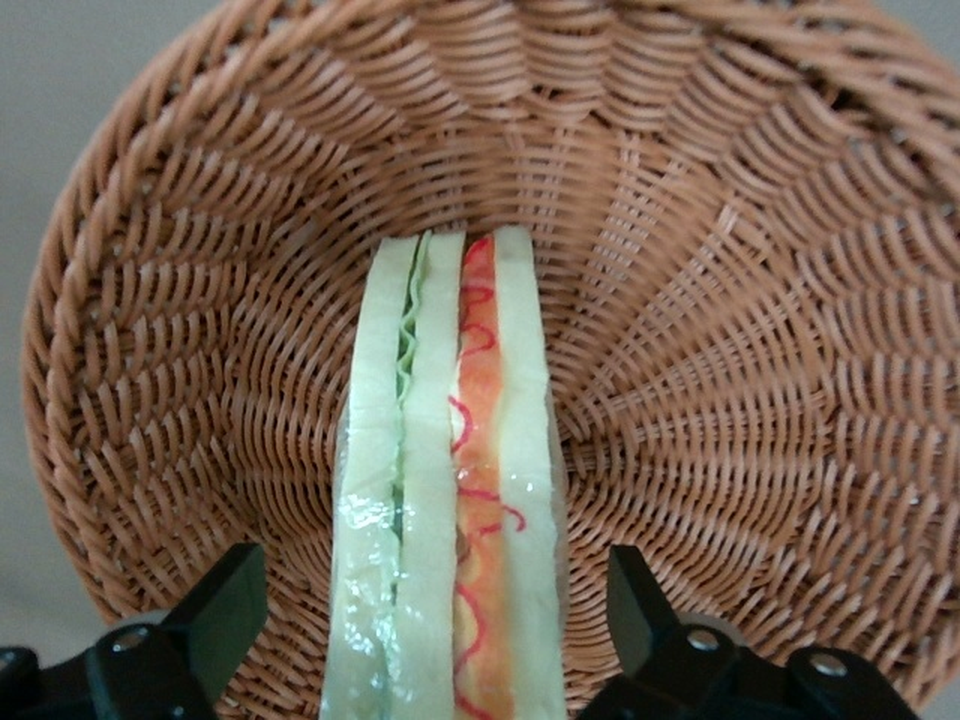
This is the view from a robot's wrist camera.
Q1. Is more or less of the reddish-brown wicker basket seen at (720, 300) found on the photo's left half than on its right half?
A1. Less.

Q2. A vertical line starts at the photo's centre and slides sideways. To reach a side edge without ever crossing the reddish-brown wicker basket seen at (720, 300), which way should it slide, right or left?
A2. Left.

